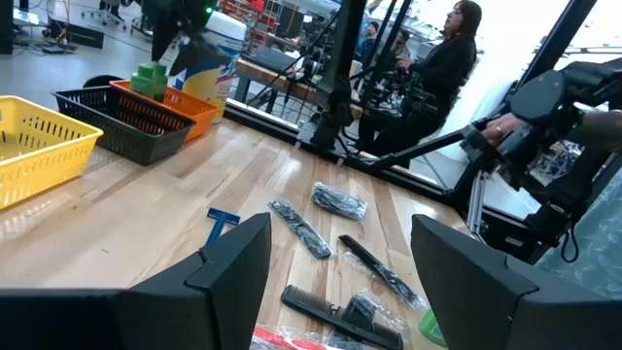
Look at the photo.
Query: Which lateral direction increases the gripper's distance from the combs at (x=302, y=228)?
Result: Right.
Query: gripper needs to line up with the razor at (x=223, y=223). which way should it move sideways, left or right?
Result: Left.
